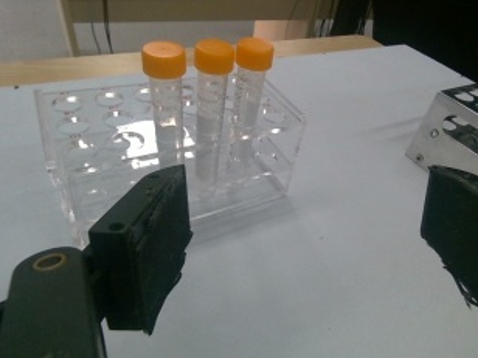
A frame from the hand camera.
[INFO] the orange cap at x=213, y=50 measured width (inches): 0.8
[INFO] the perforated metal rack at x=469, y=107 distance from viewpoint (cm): 28.5
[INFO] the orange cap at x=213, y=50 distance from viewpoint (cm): 17.2
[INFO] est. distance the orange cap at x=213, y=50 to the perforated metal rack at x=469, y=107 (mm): 228
